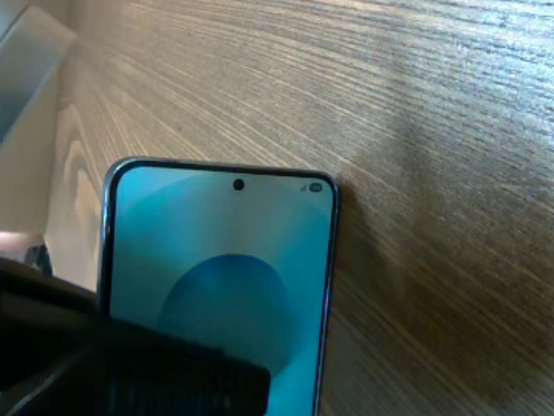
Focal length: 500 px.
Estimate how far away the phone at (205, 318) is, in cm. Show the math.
True span: about 6.4 cm
Edges: (103, 310), (325, 328)
Span in pixels = sqrt((325 - 103)^2 + (328 - 310)^2) = 223 px
Depth = focal length * true span / span in pixels = 500 * 6.4 / 223 = 14.3 cm
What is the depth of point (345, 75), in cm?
16.7
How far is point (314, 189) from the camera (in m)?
0.149
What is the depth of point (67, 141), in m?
0.617
